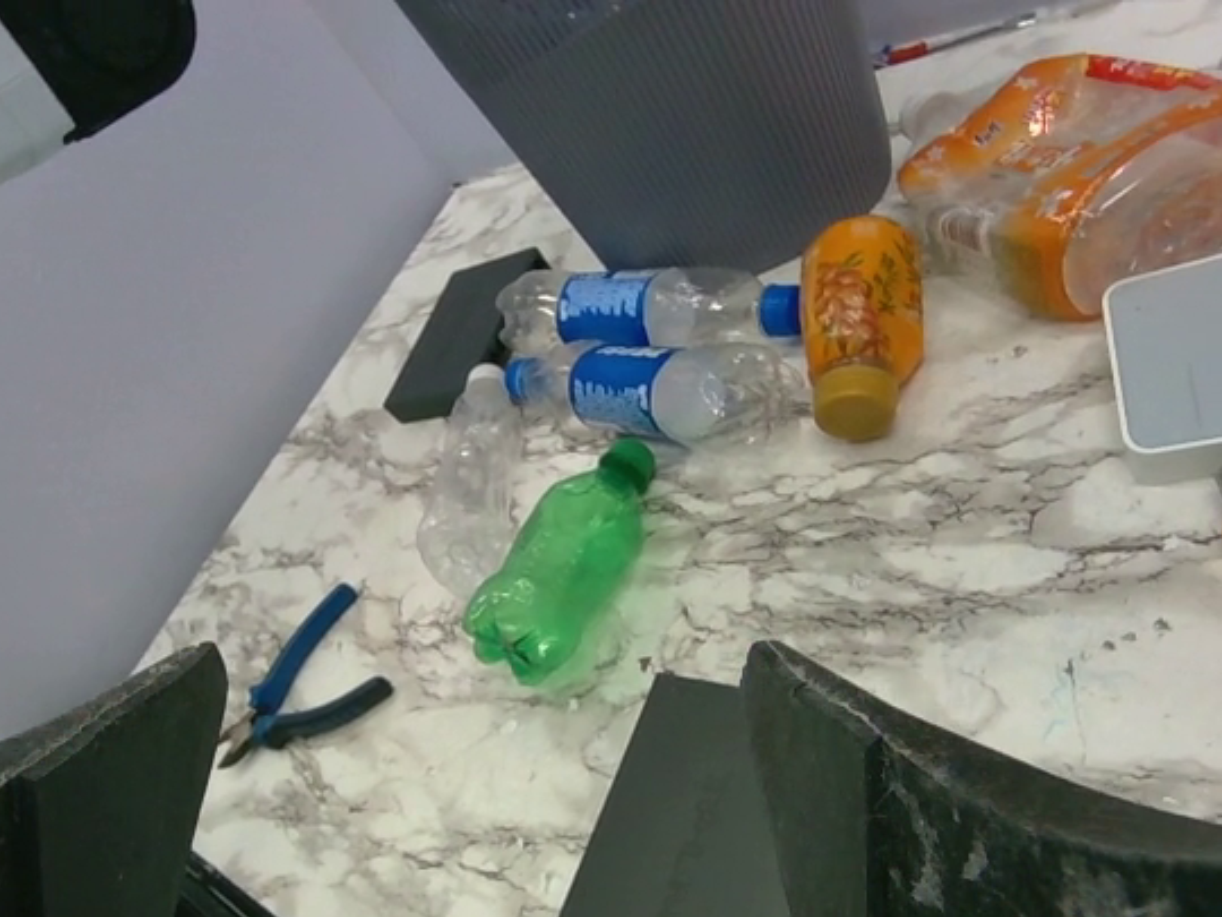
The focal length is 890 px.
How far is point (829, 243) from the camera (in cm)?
47.1
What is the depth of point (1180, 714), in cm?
31.5
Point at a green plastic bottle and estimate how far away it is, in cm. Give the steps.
Position in the image: (530, 616)
Edge pixels: (525, 525), (616, 589)
Apparent span = √((616 − 525)² + (589 − 525)²) = 111 px
Physical span ≈ 6.0 cm
Depth = focal length × physical span / apparent span = 890 × 6.0 / 111 = 48.1 cm
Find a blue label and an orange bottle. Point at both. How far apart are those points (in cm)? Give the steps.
Blue label: at (609, 383), depth ≈ 52.5 cm
Orange bottle: at (861, 266), depth ≈ 45.2 cm
Offset in the image plane ≈ 13.0 cm
Depth offset = 52.5 − 45.2 = 7.3 cm
Distance = √(offset in the image plane² + depth offset²) = √(13.0² + 7.3²) = 14.9 cm
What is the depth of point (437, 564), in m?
0.549
